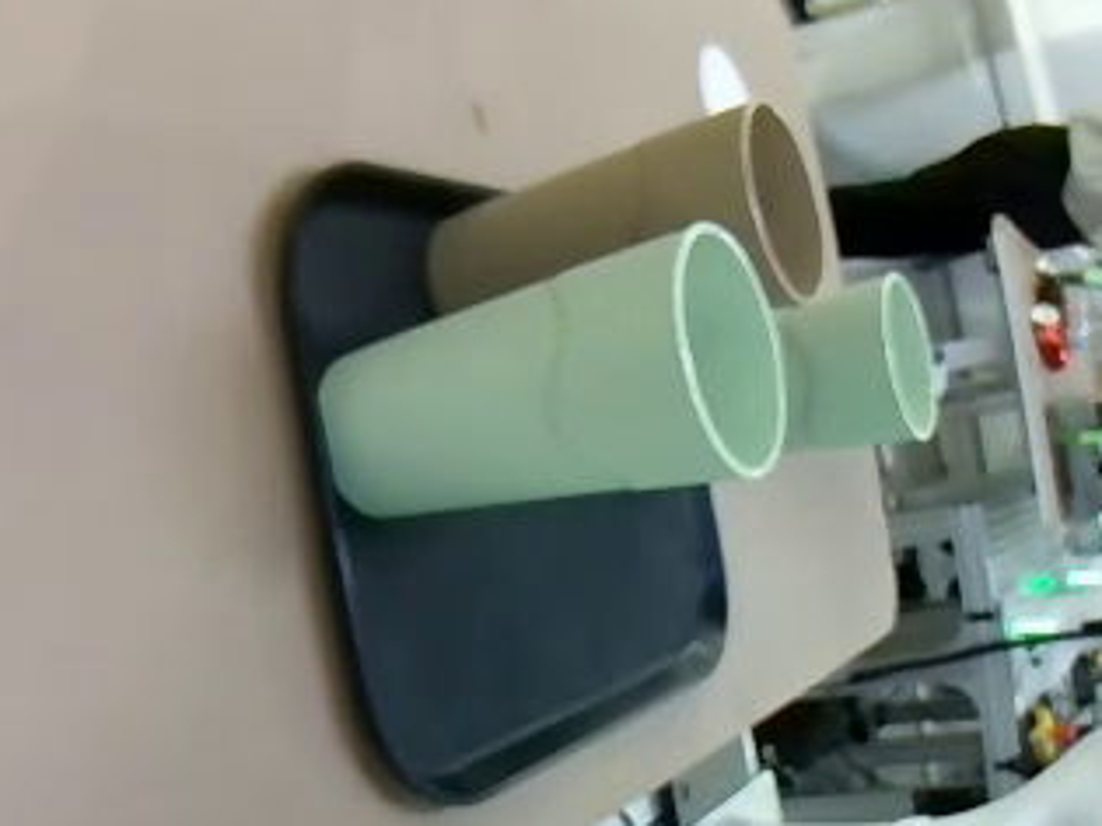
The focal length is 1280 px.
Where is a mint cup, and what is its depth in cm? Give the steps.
Pixel: (862, 358)
Edges: (853, 287), (864, 444)
Span in the image = sqrt((864 - 853)^2 + (444 - 287)^2) = 157 px
Physical span: about 7.9 cm
Depth = focal length * physical span / span in the image = 1280 * 7.9 / 157 = 64.4 cm
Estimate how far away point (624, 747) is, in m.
0.649
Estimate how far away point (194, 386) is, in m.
0.413
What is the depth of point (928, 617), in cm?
265.6
